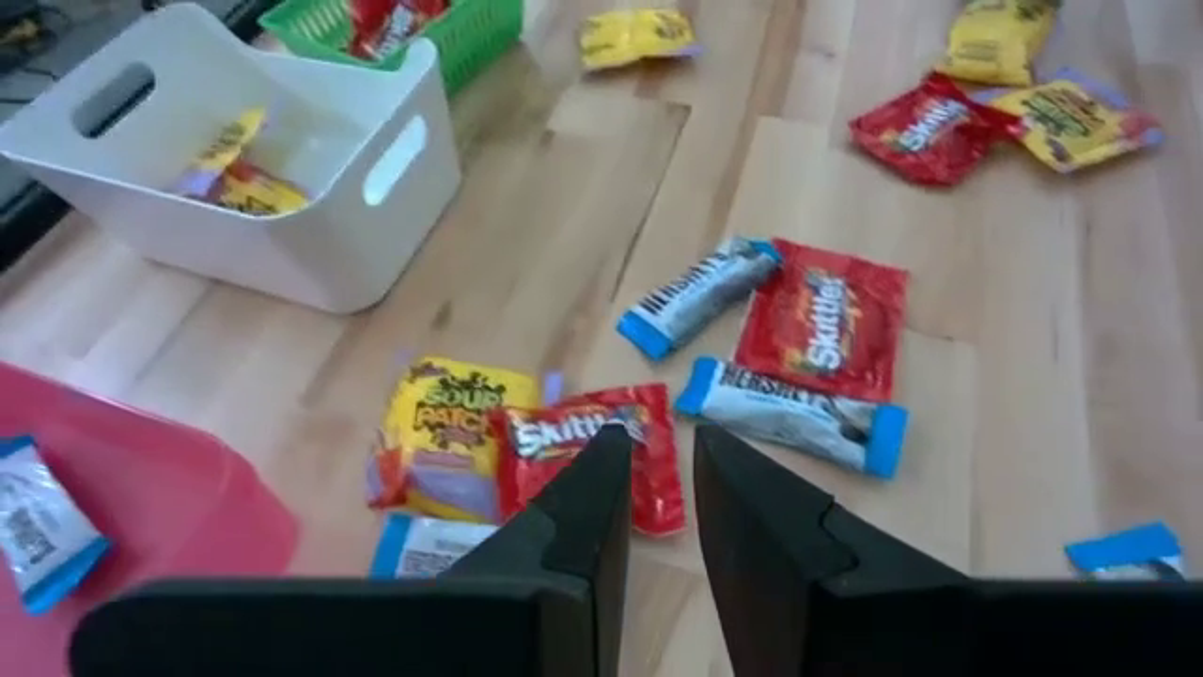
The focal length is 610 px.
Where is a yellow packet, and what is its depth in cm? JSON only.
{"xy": [1004, 27], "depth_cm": 38.4}
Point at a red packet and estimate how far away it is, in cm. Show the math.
Position in the image: (824, 316)
Endpoints: (752, 303), (897, 340)
Size in pixels = √((897 - 752)² + (340 - 303)²) = 150 px
Actual size ≈ 7.0 cm
Distance = focal length · actual size / size in pixels = 610 · 7.0 / 150 = 28.5 cm
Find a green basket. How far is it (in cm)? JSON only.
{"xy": [474, 31], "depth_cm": 40.7}
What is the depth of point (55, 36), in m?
2.299
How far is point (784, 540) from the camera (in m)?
0.066
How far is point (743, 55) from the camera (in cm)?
42.4
